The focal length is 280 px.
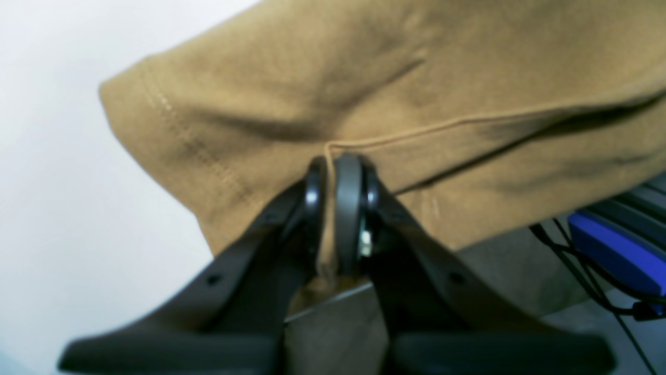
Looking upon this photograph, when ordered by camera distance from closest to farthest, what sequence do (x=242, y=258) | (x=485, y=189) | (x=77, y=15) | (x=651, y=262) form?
(x=242, y=258)
(x=77, y=15)
(x=485, y=189)
(x=651, y=262)

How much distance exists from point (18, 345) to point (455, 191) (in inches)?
9.86

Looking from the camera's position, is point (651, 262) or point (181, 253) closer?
point (181, 253)

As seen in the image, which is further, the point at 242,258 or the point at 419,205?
the point at 419,205

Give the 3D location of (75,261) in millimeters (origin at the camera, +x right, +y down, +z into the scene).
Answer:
(-126, 34, 133)

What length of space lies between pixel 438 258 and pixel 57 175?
0.153 meters

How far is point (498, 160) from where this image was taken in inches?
5.48

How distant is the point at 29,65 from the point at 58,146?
0.100 ft

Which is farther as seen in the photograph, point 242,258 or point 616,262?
point 616,262

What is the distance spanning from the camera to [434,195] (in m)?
0.140

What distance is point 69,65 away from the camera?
10.3 cm

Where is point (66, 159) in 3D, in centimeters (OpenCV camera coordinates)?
(-11.3, -1.3, 11.5)

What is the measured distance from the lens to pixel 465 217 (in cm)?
14.0

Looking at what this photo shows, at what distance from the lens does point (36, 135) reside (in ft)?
0.364

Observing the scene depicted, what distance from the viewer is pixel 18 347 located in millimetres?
153

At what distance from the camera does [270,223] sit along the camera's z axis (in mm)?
85

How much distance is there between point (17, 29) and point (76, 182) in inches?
2.28

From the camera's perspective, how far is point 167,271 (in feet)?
0.449

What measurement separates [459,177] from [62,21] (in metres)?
0.172

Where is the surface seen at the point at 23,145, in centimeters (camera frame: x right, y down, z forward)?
(-12.8, -1.8, 11.2)

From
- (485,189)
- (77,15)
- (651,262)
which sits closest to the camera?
(77,15)

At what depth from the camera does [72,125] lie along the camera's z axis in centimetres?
11.1
